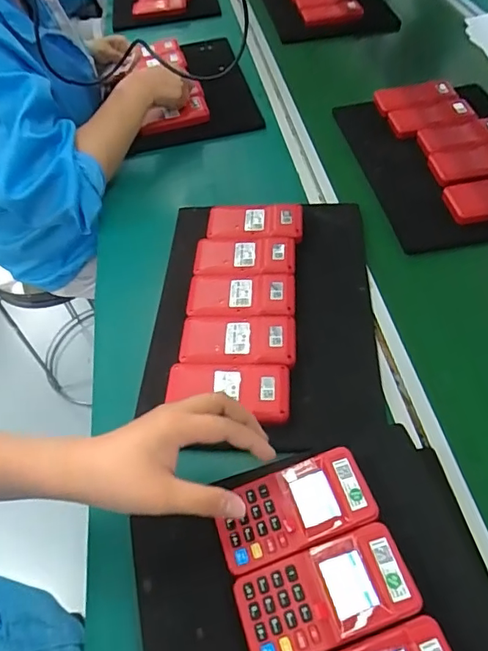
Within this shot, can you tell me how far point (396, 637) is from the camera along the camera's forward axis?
1.073 ft

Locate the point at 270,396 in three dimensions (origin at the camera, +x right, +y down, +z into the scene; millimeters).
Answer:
(26, 69, 471)

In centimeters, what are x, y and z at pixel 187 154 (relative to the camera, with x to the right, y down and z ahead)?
(-9.2, -27.8, 77.5)

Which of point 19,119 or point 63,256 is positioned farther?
point 63,256

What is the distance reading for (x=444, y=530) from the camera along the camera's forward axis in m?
0.403

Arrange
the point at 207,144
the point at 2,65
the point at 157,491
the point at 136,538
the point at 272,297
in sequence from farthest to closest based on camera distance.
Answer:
the point at 207,144 > the point at 2,65 > the point at 272,297 > the point at 136,538 > the point at 157,491

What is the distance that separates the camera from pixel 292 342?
50.7 centimetres

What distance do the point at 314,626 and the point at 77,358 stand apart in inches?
54.37

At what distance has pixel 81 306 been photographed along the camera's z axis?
1517mm

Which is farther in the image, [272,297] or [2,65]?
[2,65]

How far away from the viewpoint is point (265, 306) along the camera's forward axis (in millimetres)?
537

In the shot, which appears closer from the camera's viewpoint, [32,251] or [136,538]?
[136,538]

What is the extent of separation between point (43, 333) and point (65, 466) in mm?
1338

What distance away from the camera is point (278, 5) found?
0.872m

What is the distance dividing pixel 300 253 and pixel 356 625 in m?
0.387

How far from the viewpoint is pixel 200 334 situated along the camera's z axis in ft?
1.735

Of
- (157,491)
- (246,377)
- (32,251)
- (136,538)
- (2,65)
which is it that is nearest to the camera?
(157,491)

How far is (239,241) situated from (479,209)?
29.9cm

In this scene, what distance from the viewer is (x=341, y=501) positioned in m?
0.383

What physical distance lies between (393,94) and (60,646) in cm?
79.6

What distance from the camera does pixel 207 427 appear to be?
1.145 ft

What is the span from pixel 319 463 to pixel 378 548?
7.4cm

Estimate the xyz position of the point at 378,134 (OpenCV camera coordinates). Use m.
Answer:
(0.199, -0.282, 0.705)
